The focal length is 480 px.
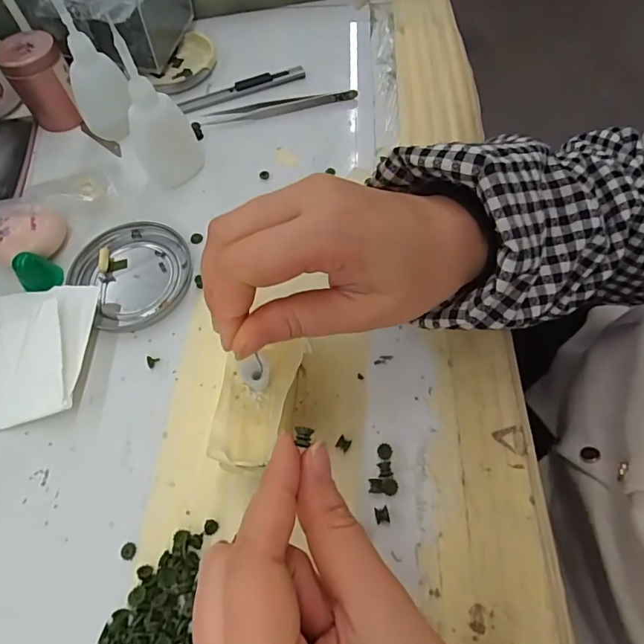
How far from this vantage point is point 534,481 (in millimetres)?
258

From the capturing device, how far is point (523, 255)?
0.203 meters

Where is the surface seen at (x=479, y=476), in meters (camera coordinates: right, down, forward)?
(0.080, 0.076, 0.260)

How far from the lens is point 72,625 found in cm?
24.3

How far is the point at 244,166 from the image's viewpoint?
35.5cm

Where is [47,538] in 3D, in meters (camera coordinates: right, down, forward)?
(-0.139, 0.106, 0.260)

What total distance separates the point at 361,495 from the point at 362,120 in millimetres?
274

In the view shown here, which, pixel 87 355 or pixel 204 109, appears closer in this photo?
pixel 87 355

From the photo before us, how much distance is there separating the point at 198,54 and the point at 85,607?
420mm

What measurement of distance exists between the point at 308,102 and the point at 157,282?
19.1cm

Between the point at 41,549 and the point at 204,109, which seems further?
the point at 204,109

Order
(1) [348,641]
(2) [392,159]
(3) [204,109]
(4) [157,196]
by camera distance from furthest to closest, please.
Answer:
(3) [204,109] > (4) [157,196] > (2) [392,159] > (1) [348,641]

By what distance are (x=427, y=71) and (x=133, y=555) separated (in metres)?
0.391

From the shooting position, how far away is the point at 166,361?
0.965ft

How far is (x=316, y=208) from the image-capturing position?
184mm

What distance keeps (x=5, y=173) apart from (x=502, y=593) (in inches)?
16.51

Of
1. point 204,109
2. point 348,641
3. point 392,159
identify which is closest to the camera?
point 348,641

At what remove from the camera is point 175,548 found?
249 millimetres

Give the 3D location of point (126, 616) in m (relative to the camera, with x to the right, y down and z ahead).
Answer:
(-0.090, 0.132, 0.241)

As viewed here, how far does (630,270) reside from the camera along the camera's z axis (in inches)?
11.85

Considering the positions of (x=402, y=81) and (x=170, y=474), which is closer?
(x=170, y=474)

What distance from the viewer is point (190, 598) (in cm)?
24.0

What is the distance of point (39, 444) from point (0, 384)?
0.046 metres
